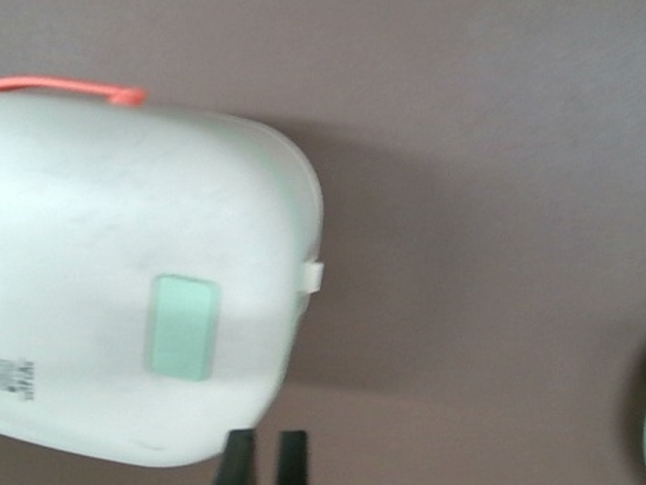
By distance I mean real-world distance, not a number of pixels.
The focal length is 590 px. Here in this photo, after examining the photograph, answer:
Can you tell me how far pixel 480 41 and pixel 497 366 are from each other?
0.220 metres

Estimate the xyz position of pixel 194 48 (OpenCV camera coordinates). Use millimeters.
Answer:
(-87, -132, 396)

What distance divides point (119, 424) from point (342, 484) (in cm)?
24.9

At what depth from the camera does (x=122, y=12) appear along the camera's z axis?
1.301 feet

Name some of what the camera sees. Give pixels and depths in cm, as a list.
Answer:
- cooker (104, 276): 23.4 cm

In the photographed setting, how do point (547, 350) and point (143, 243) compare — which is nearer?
point (143, 243)

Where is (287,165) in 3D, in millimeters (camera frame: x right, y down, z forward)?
(-20, -43, 329)

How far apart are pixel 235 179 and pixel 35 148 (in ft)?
0.264

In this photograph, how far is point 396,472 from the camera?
1.454 feet

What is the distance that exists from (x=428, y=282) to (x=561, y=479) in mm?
177

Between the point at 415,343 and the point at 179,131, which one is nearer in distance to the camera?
the point at 179,131

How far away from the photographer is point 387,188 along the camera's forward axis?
400 mm

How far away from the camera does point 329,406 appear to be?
1.440 feet

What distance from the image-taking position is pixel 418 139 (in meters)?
0.391

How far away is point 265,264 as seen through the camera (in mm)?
238

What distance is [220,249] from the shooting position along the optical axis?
23.1cm

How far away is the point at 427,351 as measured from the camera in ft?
1.381

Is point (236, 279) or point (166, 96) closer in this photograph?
point (236, 279)
